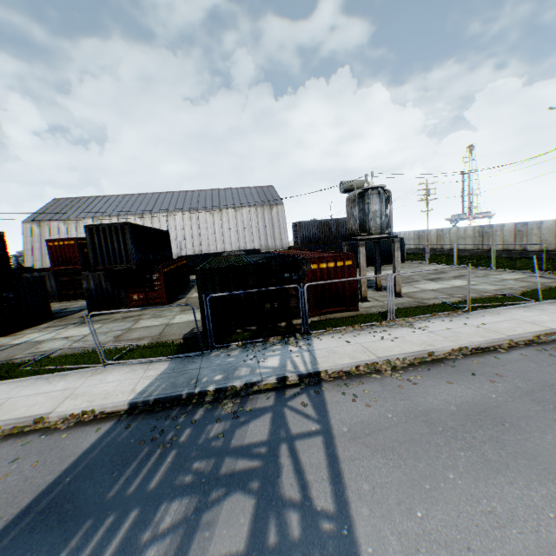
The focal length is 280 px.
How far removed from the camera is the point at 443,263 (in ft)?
93.6

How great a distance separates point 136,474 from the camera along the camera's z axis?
5301 millimetres

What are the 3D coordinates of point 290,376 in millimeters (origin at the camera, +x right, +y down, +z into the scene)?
(374, 2926, 8250)

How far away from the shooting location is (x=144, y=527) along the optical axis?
168 inches

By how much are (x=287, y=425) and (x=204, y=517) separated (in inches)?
95.7

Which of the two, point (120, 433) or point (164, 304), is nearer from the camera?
point (120, 433)

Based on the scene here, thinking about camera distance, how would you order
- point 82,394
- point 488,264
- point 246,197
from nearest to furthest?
point 82,394
point 488,264
point 246,197

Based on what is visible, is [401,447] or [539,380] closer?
[401,447]

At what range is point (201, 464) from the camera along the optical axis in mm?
5414

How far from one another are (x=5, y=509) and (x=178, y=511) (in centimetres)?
313

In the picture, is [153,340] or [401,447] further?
[153,340]

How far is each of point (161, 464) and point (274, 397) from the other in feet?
9.88

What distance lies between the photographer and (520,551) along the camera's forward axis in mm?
3523

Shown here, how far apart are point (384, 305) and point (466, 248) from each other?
26917mm

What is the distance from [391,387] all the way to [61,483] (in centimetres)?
755

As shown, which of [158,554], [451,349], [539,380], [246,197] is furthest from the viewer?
[246,197]

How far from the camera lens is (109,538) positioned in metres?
4.16

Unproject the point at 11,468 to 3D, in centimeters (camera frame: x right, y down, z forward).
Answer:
(-551, 395, 576)

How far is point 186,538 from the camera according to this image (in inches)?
160

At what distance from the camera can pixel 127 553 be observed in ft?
12.9

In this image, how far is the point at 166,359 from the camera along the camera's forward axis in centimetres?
1030

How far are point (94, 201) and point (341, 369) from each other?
66.8 m

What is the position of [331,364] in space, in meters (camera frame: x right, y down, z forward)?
(1.67, 2.70, 8.67)
